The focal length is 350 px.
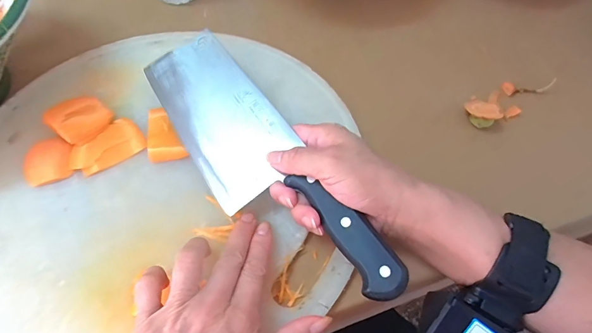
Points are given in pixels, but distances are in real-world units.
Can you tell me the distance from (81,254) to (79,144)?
100 mm

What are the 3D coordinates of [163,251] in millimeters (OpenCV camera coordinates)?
(-102, 66, 273)

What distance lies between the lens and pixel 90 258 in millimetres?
269

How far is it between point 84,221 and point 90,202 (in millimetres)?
17

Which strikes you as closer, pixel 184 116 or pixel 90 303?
pixel 90 303

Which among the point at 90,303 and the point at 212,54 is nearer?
the point at 90,303

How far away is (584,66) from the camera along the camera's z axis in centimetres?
54.7

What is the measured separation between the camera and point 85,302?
252 millimetres

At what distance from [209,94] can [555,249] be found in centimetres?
28.9

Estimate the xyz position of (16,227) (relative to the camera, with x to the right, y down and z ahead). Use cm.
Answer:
(-22.2, 4.8, 28.1)

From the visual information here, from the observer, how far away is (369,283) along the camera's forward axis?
0.759ft

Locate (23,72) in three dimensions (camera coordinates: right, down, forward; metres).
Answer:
(-0.283, -0.097, 0.367)

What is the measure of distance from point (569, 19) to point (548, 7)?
5.1 centimetres

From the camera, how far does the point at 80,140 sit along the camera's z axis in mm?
313

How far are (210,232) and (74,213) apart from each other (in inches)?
4.46

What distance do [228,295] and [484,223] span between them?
17.6cm

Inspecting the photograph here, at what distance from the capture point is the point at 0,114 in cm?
33.3

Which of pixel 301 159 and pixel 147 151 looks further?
pixel 147 151

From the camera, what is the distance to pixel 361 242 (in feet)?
0.79

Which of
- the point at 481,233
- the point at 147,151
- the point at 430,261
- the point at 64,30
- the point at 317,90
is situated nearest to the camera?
the point at 481,233

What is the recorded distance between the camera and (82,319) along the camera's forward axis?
0.25 metres

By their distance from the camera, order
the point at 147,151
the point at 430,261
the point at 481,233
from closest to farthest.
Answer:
the point at 481,233 < the point at 430,261 < the point at 147,151

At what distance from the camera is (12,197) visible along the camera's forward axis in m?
0.29
